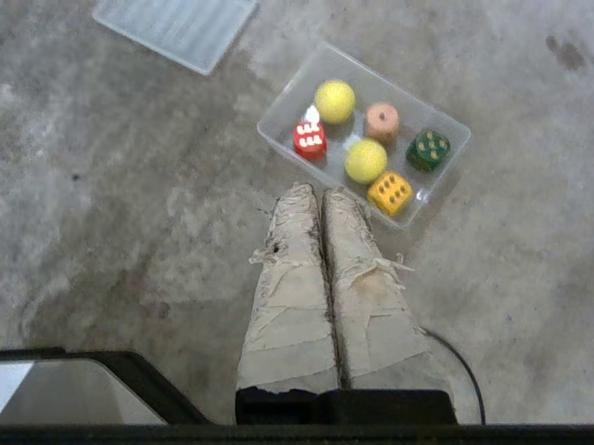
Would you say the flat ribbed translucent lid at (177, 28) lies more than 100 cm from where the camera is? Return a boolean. false
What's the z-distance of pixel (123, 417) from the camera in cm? 35.7 cm
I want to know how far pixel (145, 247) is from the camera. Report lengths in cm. 63.2 cm
